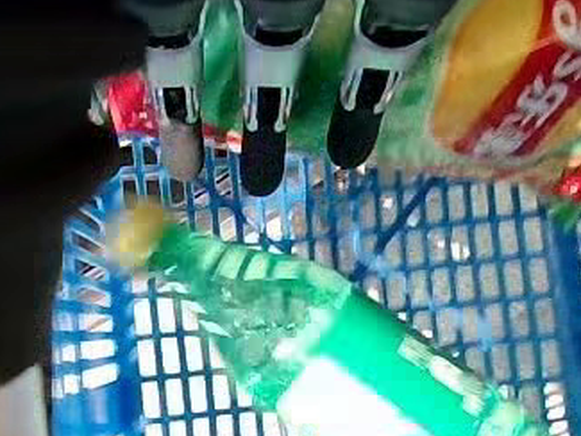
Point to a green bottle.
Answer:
[403,417]

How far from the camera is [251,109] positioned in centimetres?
16.2

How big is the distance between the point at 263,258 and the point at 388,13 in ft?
0.213

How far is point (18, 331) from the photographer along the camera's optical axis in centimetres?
7.4

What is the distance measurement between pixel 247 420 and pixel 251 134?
0.167 m

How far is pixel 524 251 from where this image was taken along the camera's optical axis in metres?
0.305

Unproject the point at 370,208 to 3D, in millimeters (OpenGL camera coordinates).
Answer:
(39, 4, -302)

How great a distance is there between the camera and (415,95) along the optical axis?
19.6cm

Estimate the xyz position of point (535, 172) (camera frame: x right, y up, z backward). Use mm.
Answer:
(85, 14, -229)

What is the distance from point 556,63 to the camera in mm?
193

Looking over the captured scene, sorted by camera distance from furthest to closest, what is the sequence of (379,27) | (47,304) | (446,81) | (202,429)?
(202,429) > (446,81) > (379,27) > (47,304)

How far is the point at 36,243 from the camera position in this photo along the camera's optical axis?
0.219ft

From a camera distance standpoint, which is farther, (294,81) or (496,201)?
(496,201)

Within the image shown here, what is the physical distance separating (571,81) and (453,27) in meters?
0.042

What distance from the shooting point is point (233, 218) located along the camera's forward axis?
0.292 m

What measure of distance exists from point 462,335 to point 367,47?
0.199m

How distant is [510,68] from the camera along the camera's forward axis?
19.2cm

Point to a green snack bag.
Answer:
(564,15)

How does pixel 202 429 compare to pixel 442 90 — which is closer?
pixel 442 90
